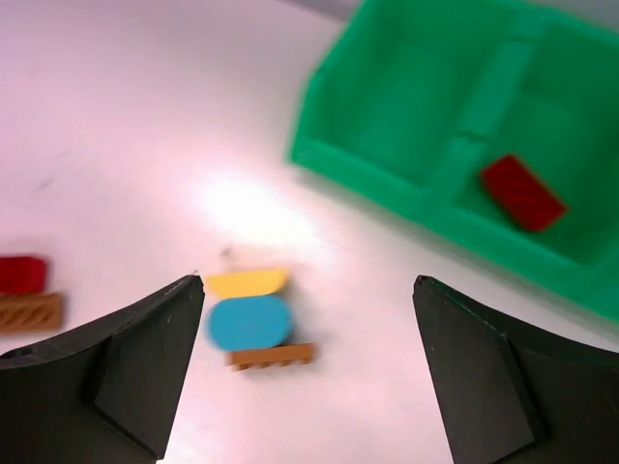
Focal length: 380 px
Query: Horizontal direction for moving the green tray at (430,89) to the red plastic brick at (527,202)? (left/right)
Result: Right
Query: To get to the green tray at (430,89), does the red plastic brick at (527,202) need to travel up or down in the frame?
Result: Up
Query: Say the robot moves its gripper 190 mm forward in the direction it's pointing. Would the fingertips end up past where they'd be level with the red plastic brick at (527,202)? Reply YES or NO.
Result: YES
